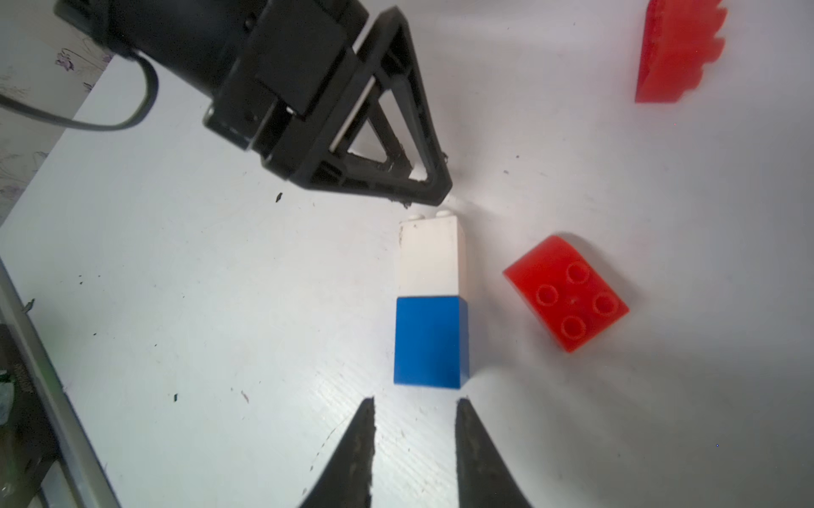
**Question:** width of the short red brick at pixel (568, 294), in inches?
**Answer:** Something like 1.2 inches.

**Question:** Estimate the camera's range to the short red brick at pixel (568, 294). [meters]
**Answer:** About 0.131 meters from the camera.

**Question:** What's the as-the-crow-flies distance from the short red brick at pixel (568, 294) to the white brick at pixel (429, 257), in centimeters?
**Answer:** Close to 6.7 centimeters.

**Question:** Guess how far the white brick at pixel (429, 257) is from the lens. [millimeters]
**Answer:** About 147 millimeters from the camera.

